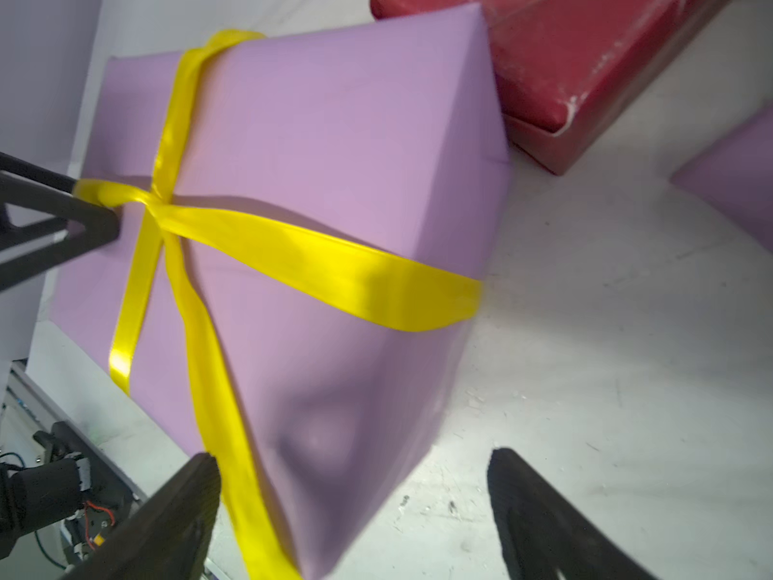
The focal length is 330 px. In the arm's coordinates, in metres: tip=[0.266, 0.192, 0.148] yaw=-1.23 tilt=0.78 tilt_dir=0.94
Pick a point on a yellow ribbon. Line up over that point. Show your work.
Yellow ribbon: pixel (392, 291)
Going straight down, the gripper lands at: (450, 398)
Error right in the image ≈ 0.013 m, after correcting for the viewing angle (in raw pixels, the point is left of the landing spot)
Error up in the image ≈ 0.048 m
Image right, in the arm's axes = (cos(yaw), sin(yaw)) = (cos(-1.23), sin(-1.23)) = (0.334, -0.942)
Image up, in the arm's axes = (-sin(yaw), cos(yaw)) = (0.942, 0.334)
Move = error right × image right + error up × image up = 0.013 × (0.334, -0.942) + 0.048 × (0.942, 0.334) = (0.050, 0.004) m
Goal = tip + move = (0.266, 0.192) + (0.050, 0.004) = (0.316, 0.196) m
Length of the move = √(0.050² + 0.004²) = 0.050 m
Lined up before the move (within 0.02 m)? 0.050 ≥ 0.02, so no
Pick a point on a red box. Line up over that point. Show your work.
Red box: pixel (579, 53)
Going straight down, the gripper lands at: (450, 398)
Error right in the image ≈ 0.071 m
Error up in the image ≈ 0.141 m
Image right, in the arm's axes = (cos(yaw), sin(yaw)) = (cos(-1.23), sin(-1.23)) = (0.334, -0.942)
Image up, in the arm's axes = (-sin(yaw), cos(yaw)) = (0.942, 0.334)
Move = error right × image right + error up × image up = 0.071 × (0.334, -0.942) + 0.141 × (0.942, 0.334) = (0.157, -0.020) m
Goal = tip + move = (0.266, 0.192) + (0.157, -0.020) = (0.423, 0.172) m
Length of the move = √(0.157² + (-0.020)²) = 0.158 m
Lined up before the move (within 0.02 m)? 0.158 ≥ 0.02, so no
